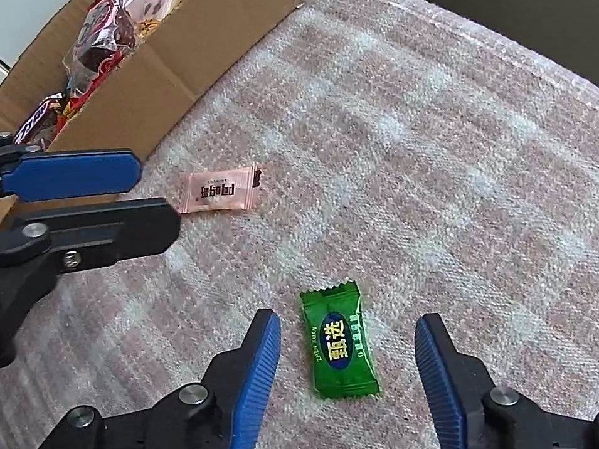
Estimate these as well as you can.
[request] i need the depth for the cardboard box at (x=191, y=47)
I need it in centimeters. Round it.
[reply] 18 cm
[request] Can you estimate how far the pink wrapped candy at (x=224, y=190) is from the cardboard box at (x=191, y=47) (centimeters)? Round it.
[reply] 8 cm
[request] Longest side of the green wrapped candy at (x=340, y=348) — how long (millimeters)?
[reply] 45 mm
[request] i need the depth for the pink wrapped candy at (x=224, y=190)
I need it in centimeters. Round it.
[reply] 18 cm
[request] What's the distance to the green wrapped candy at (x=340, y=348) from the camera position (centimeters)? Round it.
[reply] 14 cm
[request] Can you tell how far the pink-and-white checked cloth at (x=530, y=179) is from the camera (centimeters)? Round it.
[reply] 15 cm
